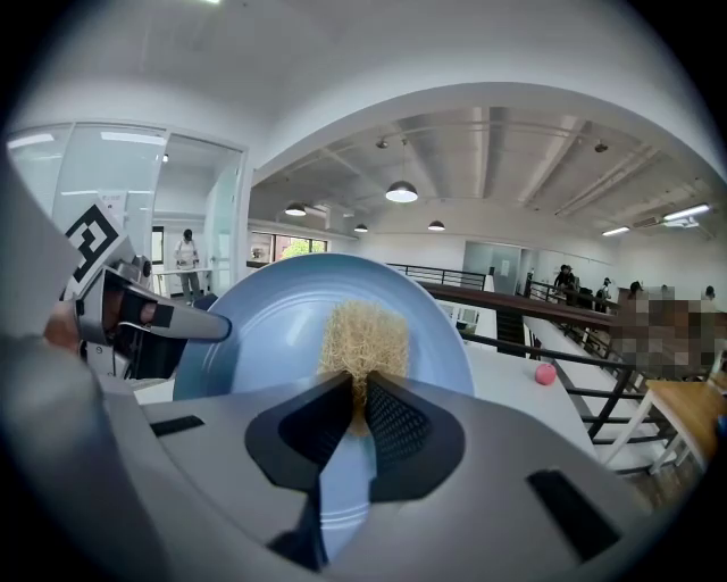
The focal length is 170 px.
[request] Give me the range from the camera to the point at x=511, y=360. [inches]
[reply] 21.1 in
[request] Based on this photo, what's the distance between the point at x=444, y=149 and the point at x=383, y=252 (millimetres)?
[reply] 4479 mm
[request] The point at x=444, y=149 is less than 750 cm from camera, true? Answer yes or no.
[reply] yes
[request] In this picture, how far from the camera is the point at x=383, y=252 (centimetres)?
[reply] 705.9 cm
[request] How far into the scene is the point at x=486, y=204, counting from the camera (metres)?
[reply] 4.772 m
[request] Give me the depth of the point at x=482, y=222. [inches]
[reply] 197.2 in
